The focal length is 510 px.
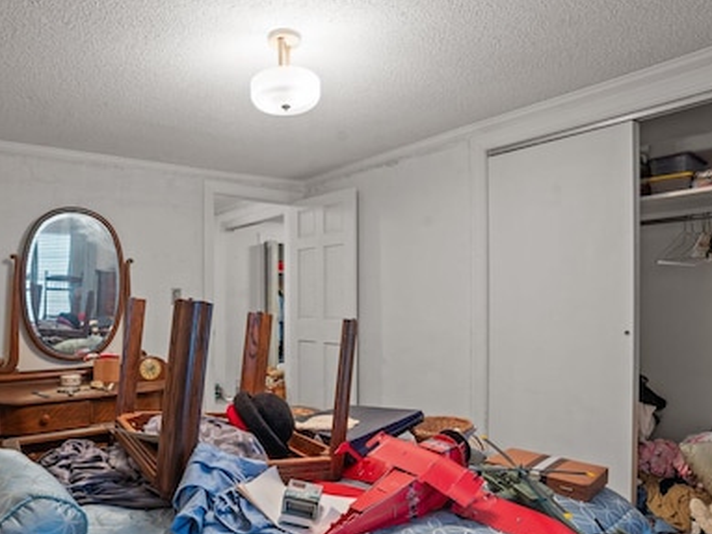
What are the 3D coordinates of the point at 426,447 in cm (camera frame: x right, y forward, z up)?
(20, 153, -54)

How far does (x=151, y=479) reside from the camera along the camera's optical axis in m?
1.30

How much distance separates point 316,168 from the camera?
14.0ft

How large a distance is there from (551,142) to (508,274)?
779 mm

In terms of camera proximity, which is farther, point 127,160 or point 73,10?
point 127,160

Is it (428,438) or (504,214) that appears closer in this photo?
(428,438)

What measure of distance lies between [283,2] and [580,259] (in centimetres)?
202

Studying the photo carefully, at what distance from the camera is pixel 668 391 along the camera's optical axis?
3.19 metres

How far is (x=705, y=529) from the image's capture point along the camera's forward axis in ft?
8.82

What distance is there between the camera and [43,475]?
1.02m

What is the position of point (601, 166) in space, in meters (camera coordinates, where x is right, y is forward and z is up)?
(1.26, 2.92, 0.51)

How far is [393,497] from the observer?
121 centimetres

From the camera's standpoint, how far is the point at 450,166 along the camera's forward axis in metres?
3.56

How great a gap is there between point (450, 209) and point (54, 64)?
2433 millimetres

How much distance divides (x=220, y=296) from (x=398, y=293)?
1.94 meters

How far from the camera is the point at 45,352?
10.6ft

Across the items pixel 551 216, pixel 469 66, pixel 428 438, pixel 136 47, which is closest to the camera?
pixel 428 438

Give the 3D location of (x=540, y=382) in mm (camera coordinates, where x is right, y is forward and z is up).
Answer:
(1033, 3063, -671)

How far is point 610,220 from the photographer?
2.86 metres

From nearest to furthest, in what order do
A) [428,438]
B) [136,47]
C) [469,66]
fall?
[428,438] → [136,47] → [469,66]

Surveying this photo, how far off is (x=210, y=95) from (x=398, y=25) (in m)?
1.08

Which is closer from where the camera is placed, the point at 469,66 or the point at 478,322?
the point at 469,66

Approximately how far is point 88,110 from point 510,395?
2.95 m
